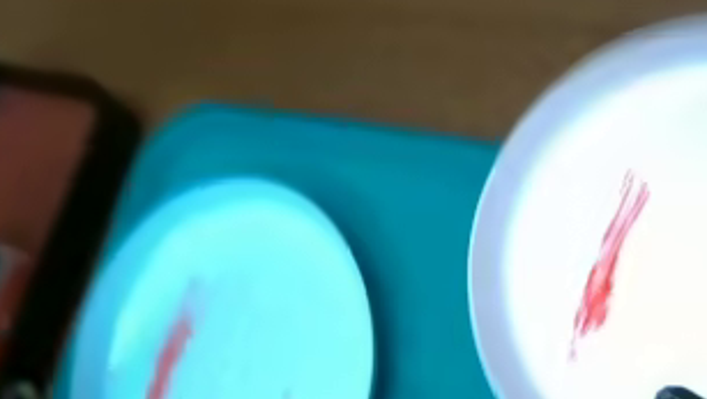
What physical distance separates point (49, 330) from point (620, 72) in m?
0.36

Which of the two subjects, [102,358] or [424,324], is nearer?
[424,324]

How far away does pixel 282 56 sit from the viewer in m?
0.46

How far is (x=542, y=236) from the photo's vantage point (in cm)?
32.4

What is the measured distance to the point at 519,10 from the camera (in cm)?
38.5

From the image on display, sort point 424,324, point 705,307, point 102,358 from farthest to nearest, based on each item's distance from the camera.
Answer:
point 102,358
point 424,324
point 705,307

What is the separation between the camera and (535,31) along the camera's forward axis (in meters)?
0.38

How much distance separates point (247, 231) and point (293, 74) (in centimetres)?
10.2

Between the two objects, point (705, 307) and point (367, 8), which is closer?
point (705, 307)

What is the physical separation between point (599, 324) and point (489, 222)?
0.06m

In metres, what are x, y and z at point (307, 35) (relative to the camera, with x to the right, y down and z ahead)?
(-0.028, -0.100, 0.452)

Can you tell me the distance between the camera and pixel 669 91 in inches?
11.73

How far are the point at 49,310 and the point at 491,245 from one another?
28.8 centimetres

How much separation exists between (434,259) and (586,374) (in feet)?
0.29

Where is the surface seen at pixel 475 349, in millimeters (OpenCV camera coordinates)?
(54, 66, 339)

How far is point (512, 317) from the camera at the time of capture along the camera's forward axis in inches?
12.57

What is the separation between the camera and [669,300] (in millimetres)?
299

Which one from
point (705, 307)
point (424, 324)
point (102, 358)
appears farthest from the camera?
point (102, 358)

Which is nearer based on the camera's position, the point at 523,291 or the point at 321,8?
the point at 523,291

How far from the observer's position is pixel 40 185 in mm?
526

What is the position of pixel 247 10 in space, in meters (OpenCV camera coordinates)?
(-0.070, -0.125, 0.484)

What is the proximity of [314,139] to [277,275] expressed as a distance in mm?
77

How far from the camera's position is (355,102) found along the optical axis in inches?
16.46
